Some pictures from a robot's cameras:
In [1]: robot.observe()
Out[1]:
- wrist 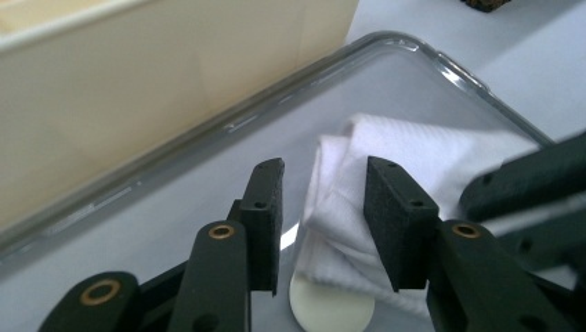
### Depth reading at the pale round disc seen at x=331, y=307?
In this image, the depth of the pale round disc seen at x=331, y=307 is roughly 4.7 inches.

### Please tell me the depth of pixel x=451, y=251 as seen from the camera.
The depth of pixel x=451, y=251 is 2.4 inches.

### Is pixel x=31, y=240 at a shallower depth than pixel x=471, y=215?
no

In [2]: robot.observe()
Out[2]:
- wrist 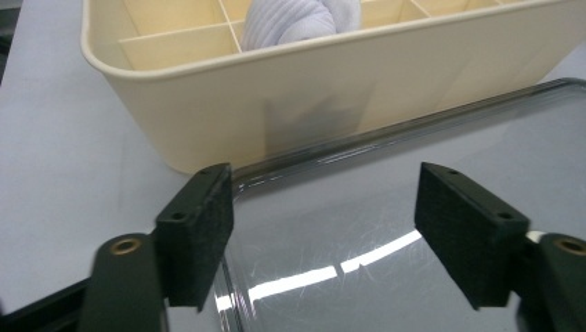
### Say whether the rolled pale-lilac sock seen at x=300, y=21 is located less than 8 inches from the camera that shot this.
yes

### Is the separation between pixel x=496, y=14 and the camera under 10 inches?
yes

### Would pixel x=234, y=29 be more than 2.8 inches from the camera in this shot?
yes

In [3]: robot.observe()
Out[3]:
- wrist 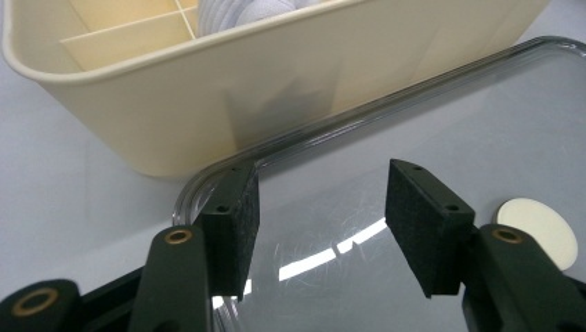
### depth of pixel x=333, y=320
Pixel x=333, y=320 lies at roughly 4.9 inches from the camera.

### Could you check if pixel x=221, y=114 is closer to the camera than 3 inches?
no

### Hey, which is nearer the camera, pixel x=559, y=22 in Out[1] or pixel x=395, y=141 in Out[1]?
Of pixel x=559, y=22 in Out[1] and pixel x=395, y=141 in Out[1], nearest the camera position is pixel x=395, y=141 in Out[1].

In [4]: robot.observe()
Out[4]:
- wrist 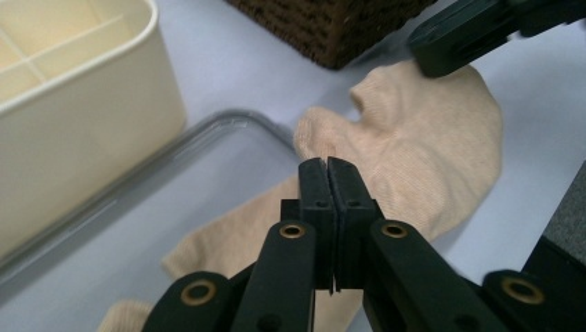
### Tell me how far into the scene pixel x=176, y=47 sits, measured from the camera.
The camera is separated from pixel x=176, y=47 by 9.4 inches.

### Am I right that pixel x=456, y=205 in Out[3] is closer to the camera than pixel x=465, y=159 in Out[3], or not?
yes

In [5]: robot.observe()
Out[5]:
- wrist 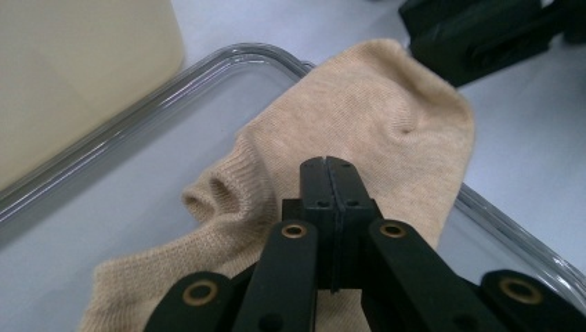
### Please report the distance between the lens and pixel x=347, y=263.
The distance between the lens and pixel x=347, y=263 is 2.9 inches.

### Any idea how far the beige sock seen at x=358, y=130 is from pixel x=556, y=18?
The 3D distance between the beige sock seen at x=358, y=130 and pixel x=556, y=18 comes to 2.7 inches.

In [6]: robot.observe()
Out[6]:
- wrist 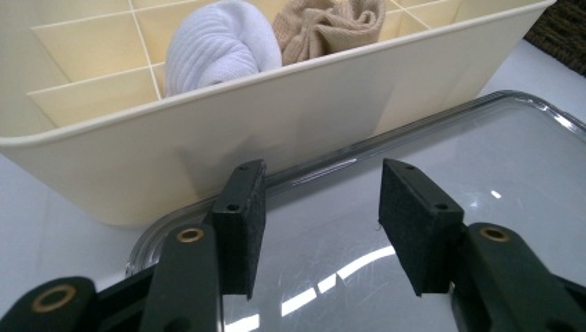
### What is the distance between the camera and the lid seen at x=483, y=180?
The lid seen at x=483, y=180 sits 7.2 inches from the camera.

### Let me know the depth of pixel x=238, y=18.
Seen from the camera, pixel x=238, y=18 lies at a depth of 6.1 inches.

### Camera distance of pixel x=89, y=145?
The depth of pixel x=89, y=145 is 4.1 inches.

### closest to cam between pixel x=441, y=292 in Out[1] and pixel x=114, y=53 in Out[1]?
Comparing how far pixel x=441, y=292 in Out[1] and pixel x=114, y=53 in Out[1] are from the camera, the nearer is pixel x=441, y=292 in Out[1].

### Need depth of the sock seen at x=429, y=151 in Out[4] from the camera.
The distance from the camera to the sock seen at x=429, y=151 in Out[4] is 6.0 inches.

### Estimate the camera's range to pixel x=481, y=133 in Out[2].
The z-distance from the camera to pixel x=481, y=133 in Out[2] is 7.6 inches.

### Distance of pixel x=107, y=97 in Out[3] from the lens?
The z-distance from the camera to pixel x=107, y=97 in Out[3] is 3.9 inches.

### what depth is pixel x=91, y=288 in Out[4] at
From the lens, pixel x=91, y=288 in Out[4] is about 5.8 inches away.

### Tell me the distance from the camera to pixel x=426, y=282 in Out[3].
From where the picture was taken, pixel x=426, y=282 in Out[3] is about 3.0 inches away.

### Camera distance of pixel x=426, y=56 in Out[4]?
Pixel x=426, y=56 in Out[4] is at a depth of 5.6 inches.

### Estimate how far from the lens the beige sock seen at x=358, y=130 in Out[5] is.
Judging by eye, the beige sock seen at x=358, y=130 in Out[5] is 4.0 inches from the camera.

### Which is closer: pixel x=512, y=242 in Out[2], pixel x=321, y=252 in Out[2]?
Pixel x=512, y=242 in Out[2] and pixel x=321, y=252 in Out[2] differ in depth, and the closer of them is pixel x=512, y=242 in Out[2].

